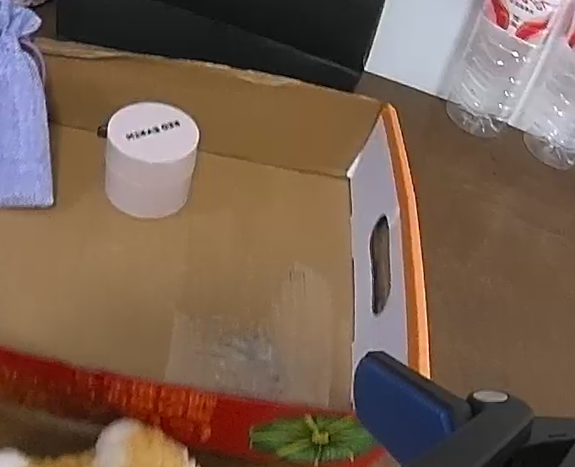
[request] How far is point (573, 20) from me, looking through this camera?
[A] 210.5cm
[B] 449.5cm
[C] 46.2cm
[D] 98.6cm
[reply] [C] 46.2cm
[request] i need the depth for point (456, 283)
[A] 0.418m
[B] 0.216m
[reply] [A] 0.418m
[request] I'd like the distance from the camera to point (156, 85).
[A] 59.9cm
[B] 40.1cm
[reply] [B] 40.1cm
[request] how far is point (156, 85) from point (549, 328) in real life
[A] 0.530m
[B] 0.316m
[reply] [B] 0.316m
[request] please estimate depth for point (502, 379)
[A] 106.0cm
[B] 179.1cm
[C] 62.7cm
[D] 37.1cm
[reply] [D] 37.1cm
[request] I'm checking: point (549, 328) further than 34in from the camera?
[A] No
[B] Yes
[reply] [A] No
